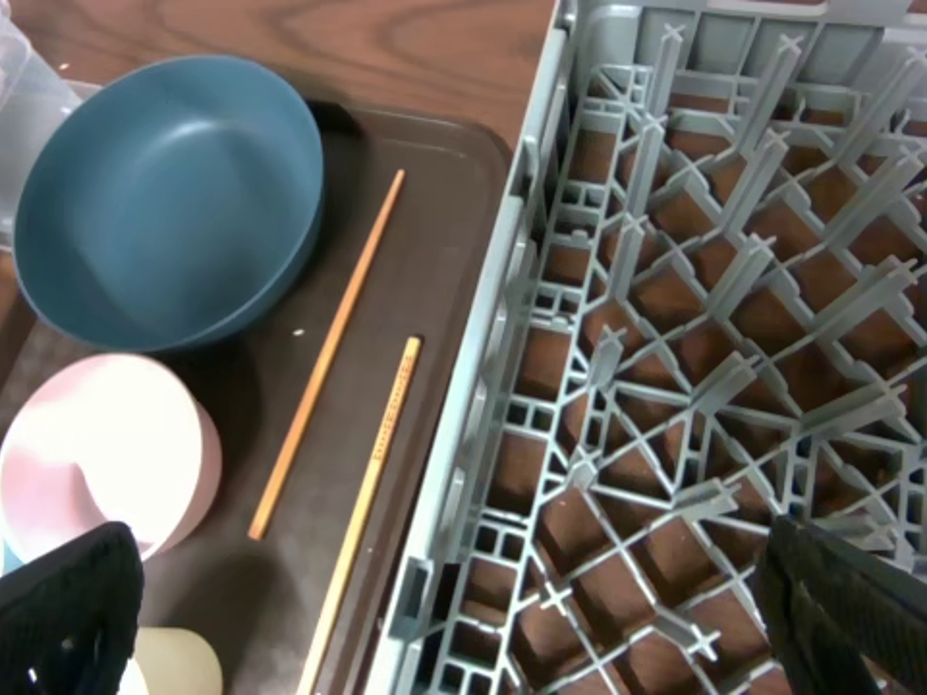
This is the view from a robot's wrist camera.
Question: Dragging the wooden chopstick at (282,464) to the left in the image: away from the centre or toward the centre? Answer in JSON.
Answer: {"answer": "away from the centre"}

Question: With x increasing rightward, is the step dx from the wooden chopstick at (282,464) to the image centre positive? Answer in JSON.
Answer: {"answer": "yes"}

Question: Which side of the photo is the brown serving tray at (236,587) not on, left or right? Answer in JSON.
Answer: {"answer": "right"}

